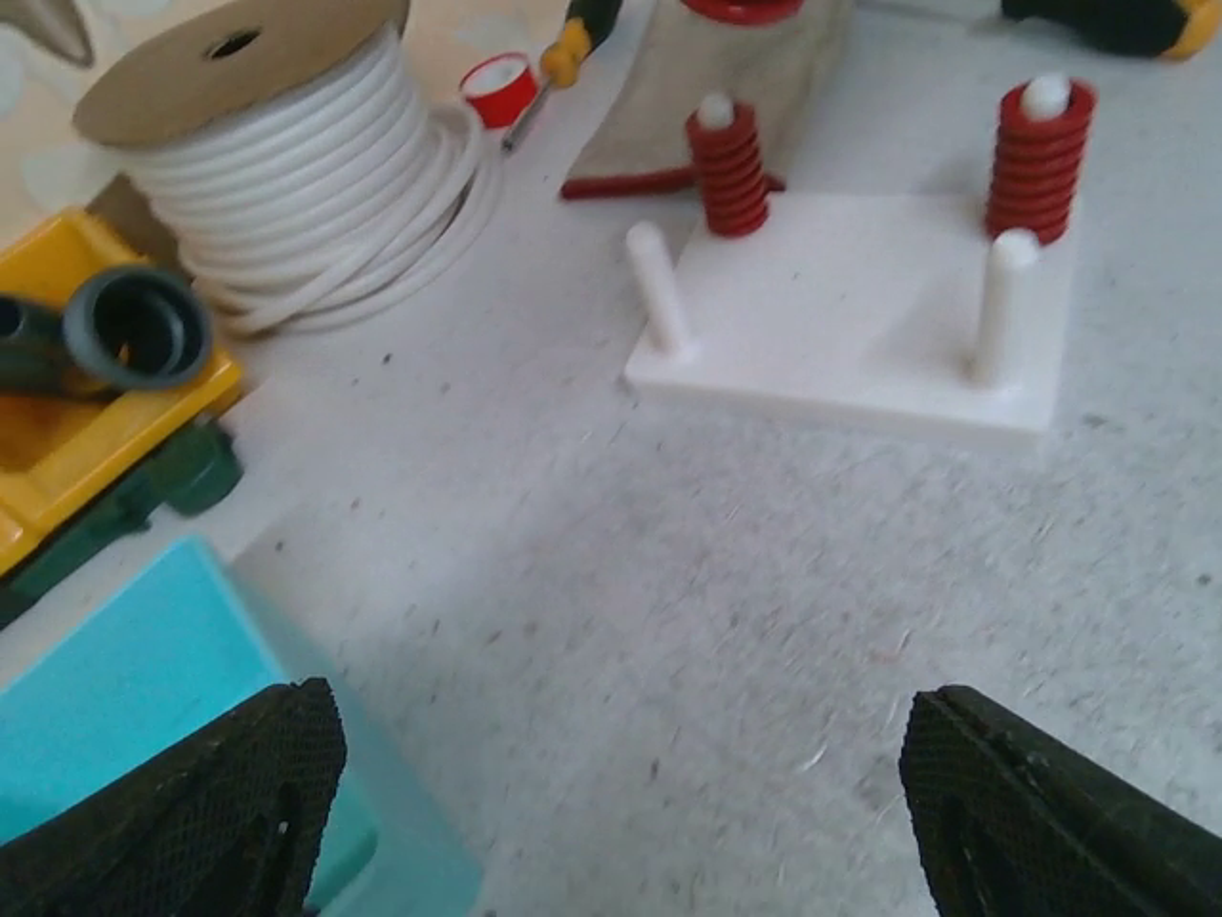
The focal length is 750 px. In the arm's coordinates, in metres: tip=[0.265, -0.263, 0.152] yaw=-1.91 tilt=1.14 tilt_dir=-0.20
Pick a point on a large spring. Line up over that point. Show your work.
Large spring: pixel (1041, 128)
Where the gripper would land: (784, 904)
Error right in the image ~ 0.126 m
Error up in the image ~ 0.213 m
Image right, in the arm's axes = (cos(yaw), sin(yaw)) = (cos(-1.91), sin(-1.91)) = (-0.333, -0.943)
Image up, in the arm's axes = (-sin(yaw), cos(yaw)) = (0.943, -0.333)
Move = error right * image right + error up * image up = 0.126 * (-0.333, -0.943) + 0.213 * (0.943, -0.333) = (0.159, -0.190) m
New position = tip + move = (0.265, -0.263) + (0.159, -0.190) = (0.424, -0.453) m
Length of the move = sqrt(0.159**2 + (-0.190)**2) = 0.248 m
Lined up already (within 0.02 m)? 0.248 >= 0.02, so no
